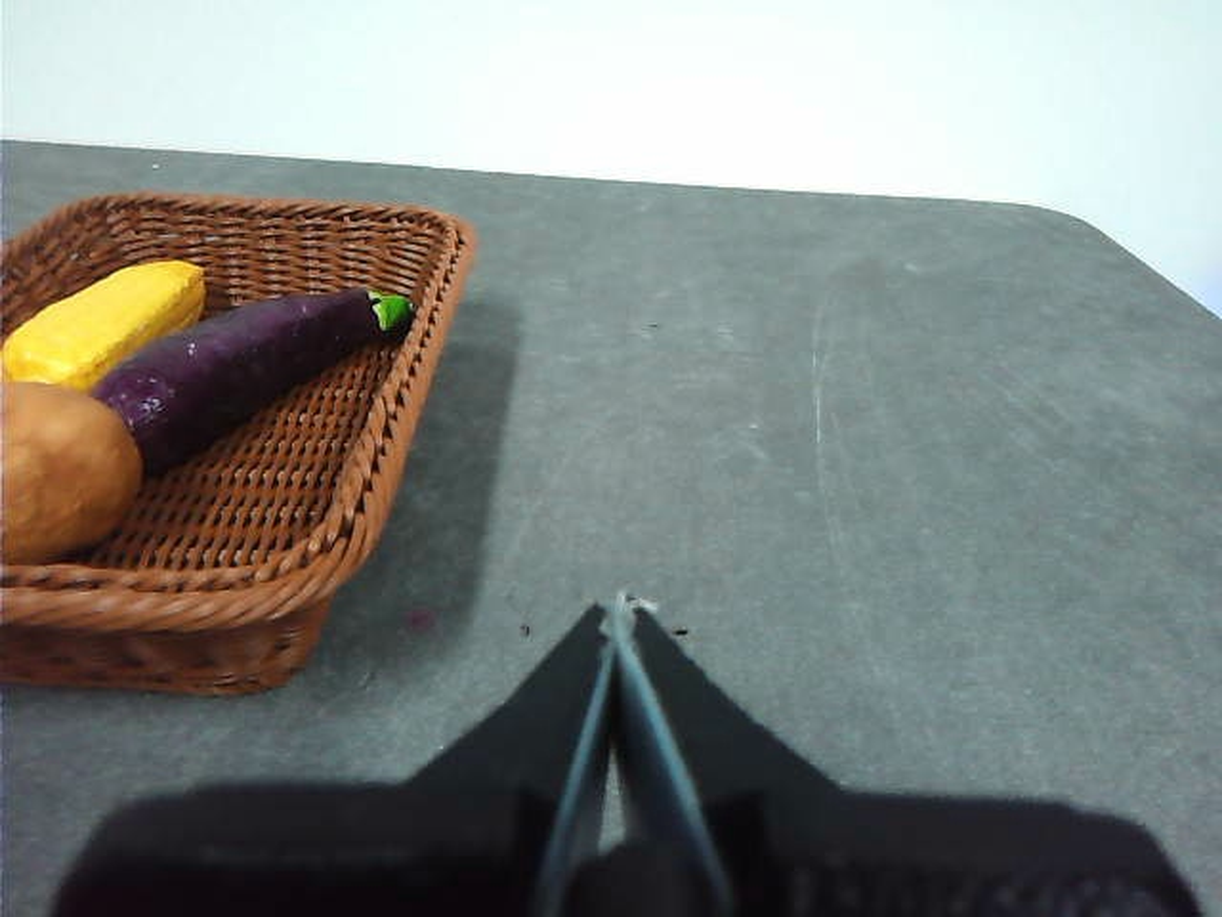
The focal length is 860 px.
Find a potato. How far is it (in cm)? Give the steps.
Location: (73, 472)
Endpoints: (71, 390), (71, 551)
Apparent span = 551 − 390 = 161 px
Actual span ≈ 4.9 cm
Depth = focal length × actual span / apparent span = 860 × 4.9 / 161 = 26.2 cm
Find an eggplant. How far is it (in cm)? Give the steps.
Location: (188, 386)
Endpoints: (230, 312), (278, 395)
Apparent span = √((278 − 230)² + (395 − 312)²) = 96 px
Actual span ≈ 3.6 cm
Depth = focal length × actual span / apparent span = 860 × 3.6 / 96 = 32.2 cm
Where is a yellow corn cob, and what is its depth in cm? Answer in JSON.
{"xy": [86, 333], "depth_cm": 32.2}
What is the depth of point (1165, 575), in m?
0.337
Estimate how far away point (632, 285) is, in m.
0.532
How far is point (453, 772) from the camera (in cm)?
8.0
